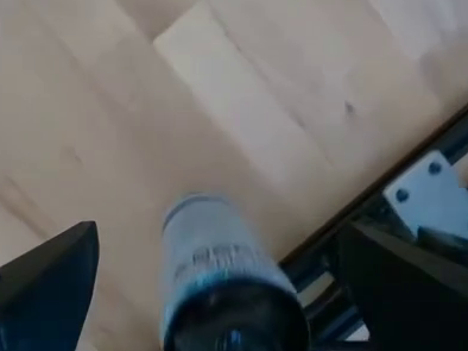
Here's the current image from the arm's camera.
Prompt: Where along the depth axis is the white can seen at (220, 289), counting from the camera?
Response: That's 0.14 m.

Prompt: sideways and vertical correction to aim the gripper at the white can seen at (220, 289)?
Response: Adjust 0.00 m left and 0.03 m down.

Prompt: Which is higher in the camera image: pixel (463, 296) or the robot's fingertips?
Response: The robot's fingertips are higher in the camera image.

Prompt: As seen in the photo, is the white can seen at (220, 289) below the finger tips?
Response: Yes.

